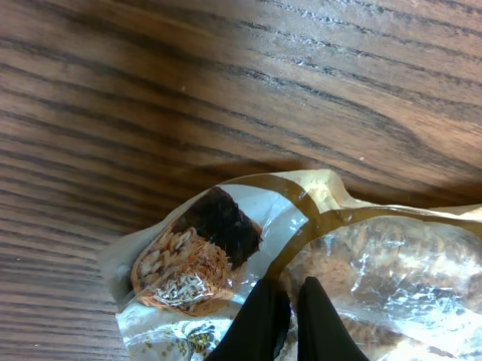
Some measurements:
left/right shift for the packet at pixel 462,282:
6.0 cm right
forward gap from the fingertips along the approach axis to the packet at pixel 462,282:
0.9 cm
